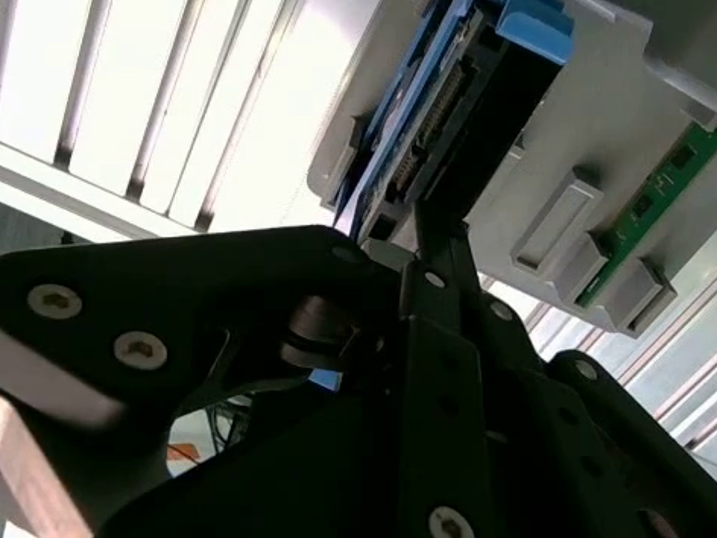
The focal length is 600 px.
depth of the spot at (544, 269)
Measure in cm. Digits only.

32.1

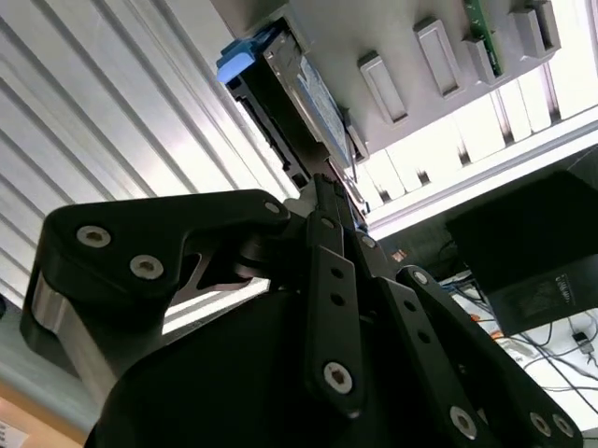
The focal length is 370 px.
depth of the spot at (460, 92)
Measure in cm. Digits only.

29.0

